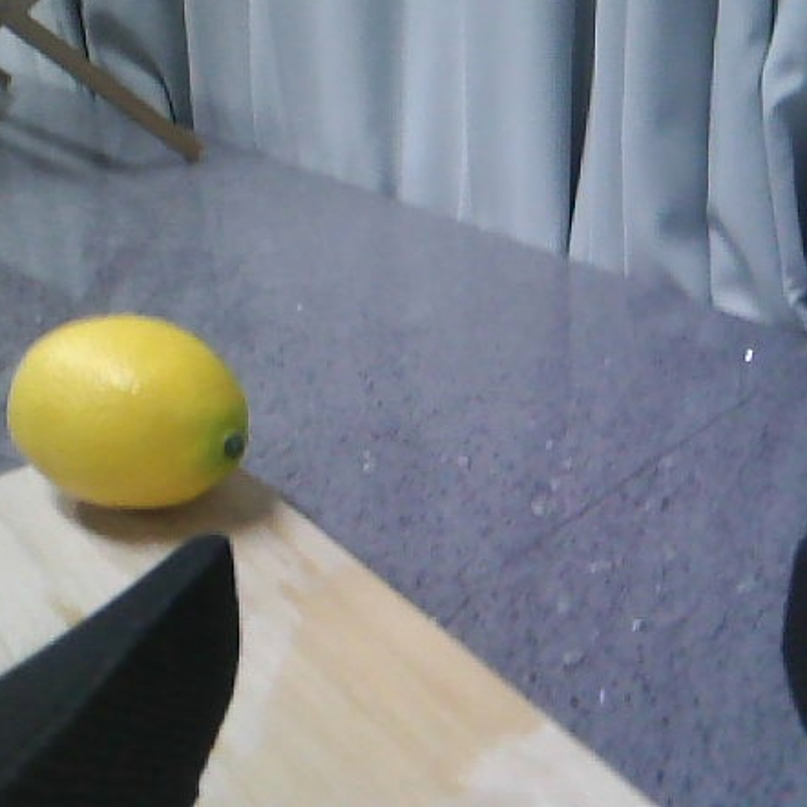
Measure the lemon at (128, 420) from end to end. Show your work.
Actual span ≈ 6.5 cm
Opposite edges: (128, 314), (128, 508)
Span in pixels = 508 − 314 = 194 px
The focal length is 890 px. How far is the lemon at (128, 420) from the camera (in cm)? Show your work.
Distance = focal length × actual span ÷ span in pixels = 890 × 6.5 ÷ 194 = 29.8 cm
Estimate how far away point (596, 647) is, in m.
0.29
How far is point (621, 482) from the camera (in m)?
0.38
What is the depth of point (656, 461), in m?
0.40
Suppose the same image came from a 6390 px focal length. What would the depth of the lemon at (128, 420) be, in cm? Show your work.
Distance = focal length × actual span ÷ span in pixels = 6390 × 6.5 ÷ 194 = 214.1 cm
